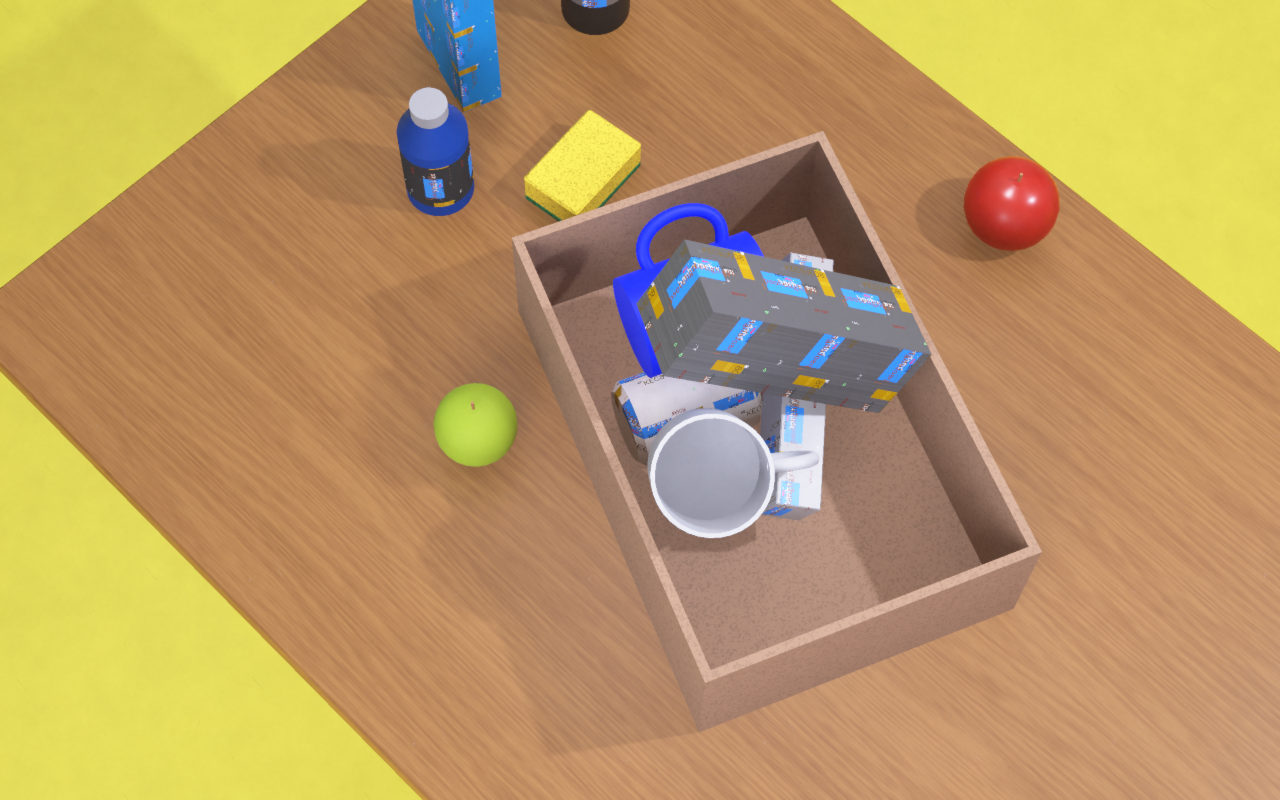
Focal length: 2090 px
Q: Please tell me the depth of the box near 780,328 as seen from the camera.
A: Around 1.45 meters.
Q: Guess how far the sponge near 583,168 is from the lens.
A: Around 1.72 meters.
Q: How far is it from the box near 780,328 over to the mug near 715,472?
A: Around 0.16 meters.
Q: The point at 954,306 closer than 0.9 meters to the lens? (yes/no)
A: No.
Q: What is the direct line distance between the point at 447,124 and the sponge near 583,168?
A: Around 0.13 meters.
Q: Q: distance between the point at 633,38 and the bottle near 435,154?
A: Around 0.25 meters.
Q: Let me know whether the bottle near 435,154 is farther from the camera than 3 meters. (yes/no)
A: No.
